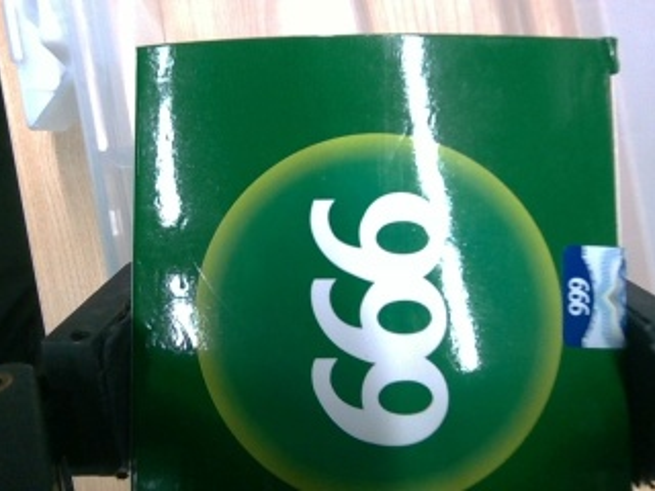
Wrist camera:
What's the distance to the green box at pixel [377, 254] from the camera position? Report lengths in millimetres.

About 67mm

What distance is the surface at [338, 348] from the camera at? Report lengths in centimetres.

About 6.7cm

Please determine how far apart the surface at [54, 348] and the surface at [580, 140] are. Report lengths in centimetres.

About 8.4cm

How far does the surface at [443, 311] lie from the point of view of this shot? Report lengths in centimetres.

About 6.8cm

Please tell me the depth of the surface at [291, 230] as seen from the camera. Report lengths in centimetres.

About 6.7cm

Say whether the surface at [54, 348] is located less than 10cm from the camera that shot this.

Yes

